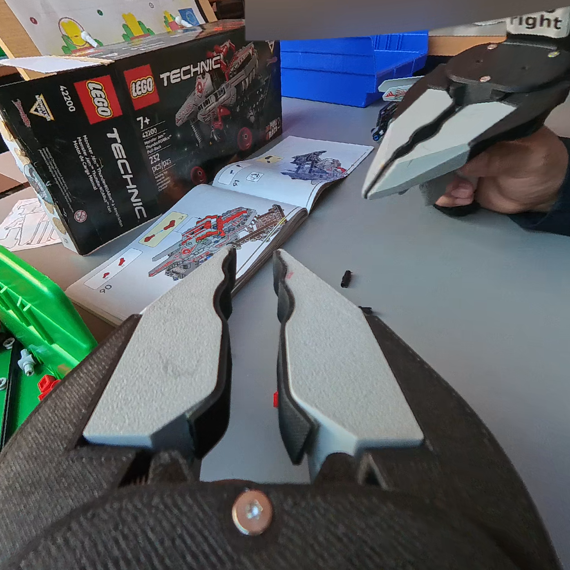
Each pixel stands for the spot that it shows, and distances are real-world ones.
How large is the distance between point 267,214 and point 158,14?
0.369 metres

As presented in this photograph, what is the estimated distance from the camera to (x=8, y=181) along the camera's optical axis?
421 mm

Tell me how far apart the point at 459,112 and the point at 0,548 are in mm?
284

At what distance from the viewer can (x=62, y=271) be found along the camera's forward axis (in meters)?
0.279

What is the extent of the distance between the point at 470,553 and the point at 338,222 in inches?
11.50

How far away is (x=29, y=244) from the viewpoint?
31.0cm

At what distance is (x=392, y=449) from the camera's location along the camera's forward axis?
2.56 inches

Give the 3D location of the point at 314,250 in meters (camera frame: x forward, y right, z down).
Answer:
(0.292, 0.024, -0.030)

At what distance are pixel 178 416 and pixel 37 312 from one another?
0.383 feet

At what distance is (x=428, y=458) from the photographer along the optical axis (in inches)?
2.51

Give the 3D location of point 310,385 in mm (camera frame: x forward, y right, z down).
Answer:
(75, 5, 23)

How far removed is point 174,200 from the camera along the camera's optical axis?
0.353 meters

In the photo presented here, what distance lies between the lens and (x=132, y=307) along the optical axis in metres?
0.238

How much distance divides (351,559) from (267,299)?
0.207m

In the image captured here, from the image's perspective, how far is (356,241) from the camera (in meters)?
0.301

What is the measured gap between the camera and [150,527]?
0.047m

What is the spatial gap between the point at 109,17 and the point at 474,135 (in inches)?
17.26

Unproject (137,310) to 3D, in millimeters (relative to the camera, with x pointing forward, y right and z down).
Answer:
(236, -111, 19)
